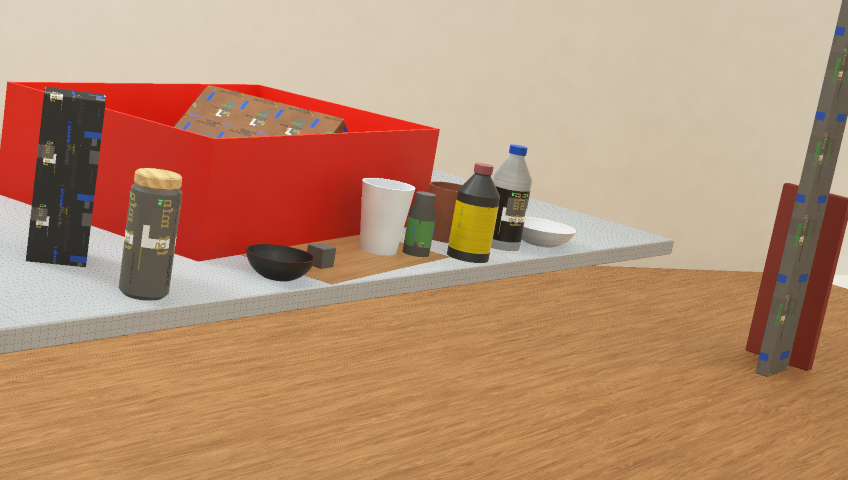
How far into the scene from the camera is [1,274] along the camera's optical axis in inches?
61.83

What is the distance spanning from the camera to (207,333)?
12.473 feet

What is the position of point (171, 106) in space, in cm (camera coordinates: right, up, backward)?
(-43.4, 22.9, -225.7)

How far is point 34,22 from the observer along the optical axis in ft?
13.93

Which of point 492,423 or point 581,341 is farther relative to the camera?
point 581,341

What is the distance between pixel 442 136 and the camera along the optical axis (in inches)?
201.13

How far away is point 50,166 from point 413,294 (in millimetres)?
3064

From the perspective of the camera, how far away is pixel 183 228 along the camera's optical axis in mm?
1794

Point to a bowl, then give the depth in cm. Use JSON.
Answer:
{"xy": [279, 261], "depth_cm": 172.6}

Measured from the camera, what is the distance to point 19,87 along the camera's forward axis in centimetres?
192.9

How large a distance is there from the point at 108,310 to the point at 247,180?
0.39m

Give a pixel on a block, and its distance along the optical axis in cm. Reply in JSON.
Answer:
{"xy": [322, 255], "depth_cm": 185.6}

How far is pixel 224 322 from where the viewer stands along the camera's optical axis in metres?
3.94

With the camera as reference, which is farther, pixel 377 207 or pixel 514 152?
pixel 514 152

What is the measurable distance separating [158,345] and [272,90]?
1.39m

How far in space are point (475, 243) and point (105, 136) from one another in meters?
0.59

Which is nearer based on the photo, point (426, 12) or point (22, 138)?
point (22, 138)

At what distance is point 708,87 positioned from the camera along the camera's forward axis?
5698 millimetres

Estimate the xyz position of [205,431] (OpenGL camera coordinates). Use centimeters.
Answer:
(-51.1, -44.8, -307.1)
